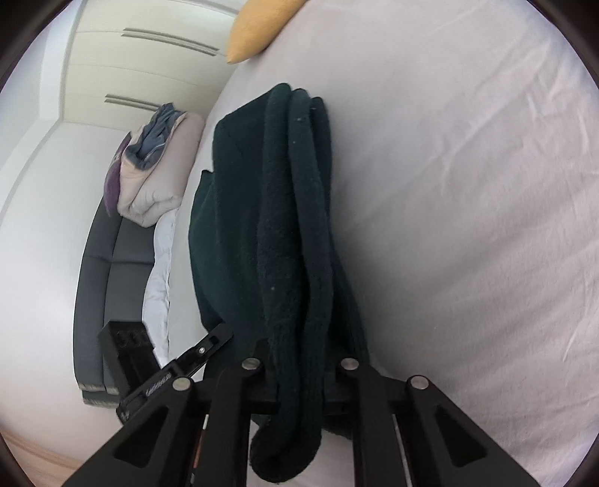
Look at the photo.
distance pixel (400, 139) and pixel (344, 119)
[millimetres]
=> 61 mm.
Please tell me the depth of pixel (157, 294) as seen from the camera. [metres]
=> 0.997 m.
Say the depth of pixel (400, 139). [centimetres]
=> 10.6 cm.
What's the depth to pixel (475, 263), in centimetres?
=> 7.1 cm.
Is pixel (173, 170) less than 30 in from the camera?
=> No.
